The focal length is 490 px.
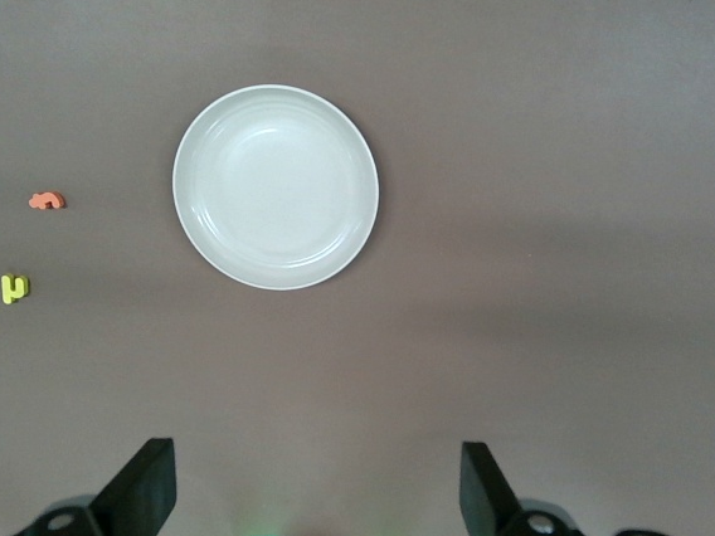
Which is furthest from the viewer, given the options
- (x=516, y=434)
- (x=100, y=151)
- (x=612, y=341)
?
(x=516, y=434)

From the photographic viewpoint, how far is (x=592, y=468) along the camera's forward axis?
23.69 inches

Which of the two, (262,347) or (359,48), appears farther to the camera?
(262,347)

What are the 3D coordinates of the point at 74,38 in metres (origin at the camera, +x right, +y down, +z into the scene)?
(-0.263, -0.214, 0.451)

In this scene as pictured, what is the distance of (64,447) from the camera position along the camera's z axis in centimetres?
60.0

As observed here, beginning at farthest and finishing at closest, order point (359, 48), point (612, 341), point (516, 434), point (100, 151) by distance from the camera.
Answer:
point (516, 434)
point (612, 341)
point (100, 151)
point (359, 48)

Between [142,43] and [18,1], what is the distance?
4.49 inches

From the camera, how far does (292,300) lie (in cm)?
53.2

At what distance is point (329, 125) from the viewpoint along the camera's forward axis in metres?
0.463

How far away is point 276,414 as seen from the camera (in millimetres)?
580

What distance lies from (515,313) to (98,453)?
536 millimetres

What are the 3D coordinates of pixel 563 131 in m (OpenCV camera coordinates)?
(0.200, -0.133, 0.474)

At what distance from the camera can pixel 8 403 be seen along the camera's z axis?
1.900 ft

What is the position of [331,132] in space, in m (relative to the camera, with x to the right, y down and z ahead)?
(-0.025, -0.129, 0.467)

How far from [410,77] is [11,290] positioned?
47.8cm

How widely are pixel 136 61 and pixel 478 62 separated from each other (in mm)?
321

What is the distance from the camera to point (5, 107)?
47.1 centimetres

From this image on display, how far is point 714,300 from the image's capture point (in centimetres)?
52.8

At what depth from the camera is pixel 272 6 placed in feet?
1.447

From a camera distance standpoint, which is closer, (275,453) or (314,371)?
(314,371)

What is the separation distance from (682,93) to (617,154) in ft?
0.252

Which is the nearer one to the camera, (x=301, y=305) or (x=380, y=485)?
(x=301, y=305)

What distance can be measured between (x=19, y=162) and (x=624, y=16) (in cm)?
59.9
